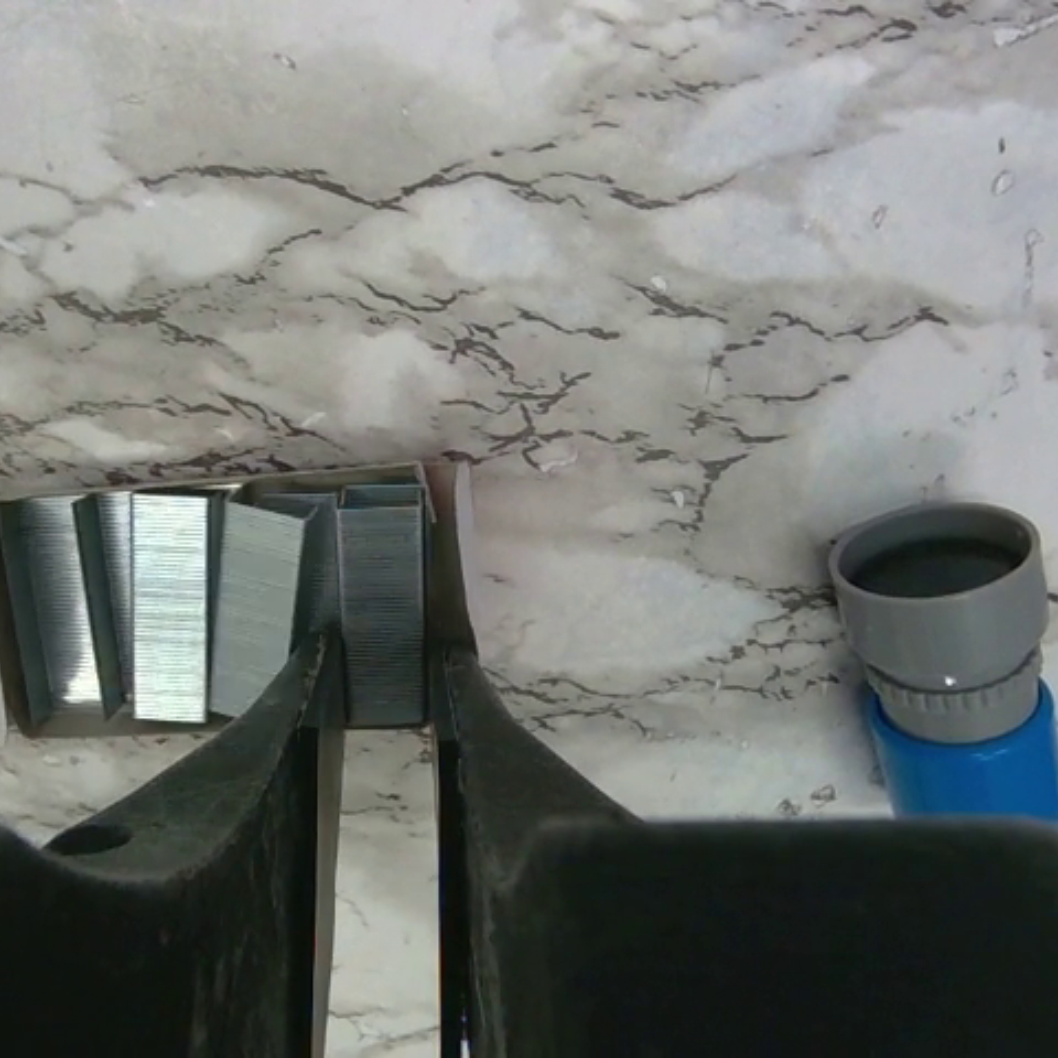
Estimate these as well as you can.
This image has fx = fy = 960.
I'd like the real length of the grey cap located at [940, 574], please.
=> Probably 3.8 centimeters.
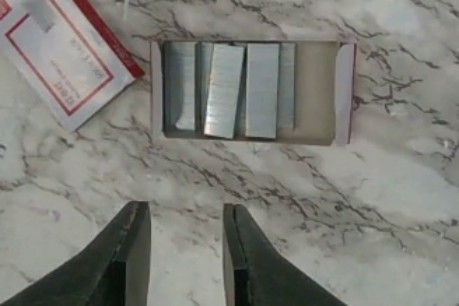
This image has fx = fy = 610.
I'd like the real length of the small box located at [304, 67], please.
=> Probably 7.6 centimeters.
